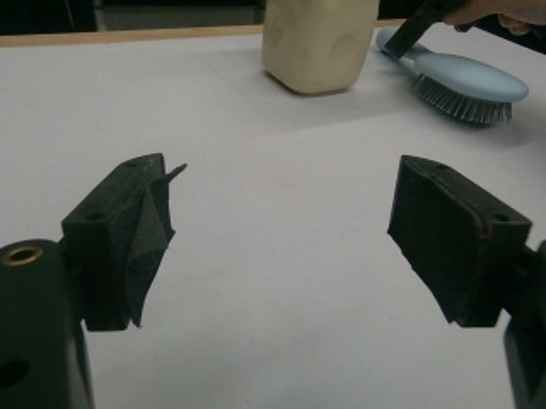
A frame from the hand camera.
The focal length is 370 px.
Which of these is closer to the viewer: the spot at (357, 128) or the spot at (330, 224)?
spot at (330, 224)

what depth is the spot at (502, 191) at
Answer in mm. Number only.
273

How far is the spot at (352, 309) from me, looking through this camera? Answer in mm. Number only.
176

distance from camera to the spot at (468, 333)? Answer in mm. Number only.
175

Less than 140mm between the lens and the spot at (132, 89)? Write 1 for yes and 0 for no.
0

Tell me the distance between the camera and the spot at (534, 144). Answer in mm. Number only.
344

